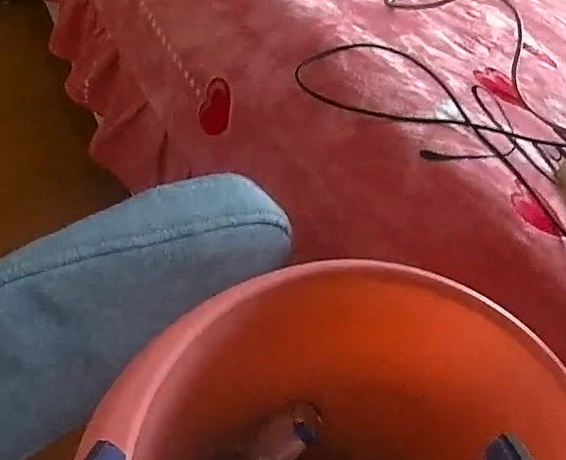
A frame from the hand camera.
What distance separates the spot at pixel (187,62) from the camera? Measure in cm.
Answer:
Approx. 51.9 cm.
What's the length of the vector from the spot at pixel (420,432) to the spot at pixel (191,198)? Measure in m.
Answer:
Approx. 0.176 m.
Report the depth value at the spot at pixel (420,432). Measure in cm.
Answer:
Approx. 25.9 cm.
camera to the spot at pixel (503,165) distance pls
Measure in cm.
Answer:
Approx. 36.9 cm.
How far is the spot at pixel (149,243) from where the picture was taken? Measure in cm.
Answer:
Approx. 24.2 cm.
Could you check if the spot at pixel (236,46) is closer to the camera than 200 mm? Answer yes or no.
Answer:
No.
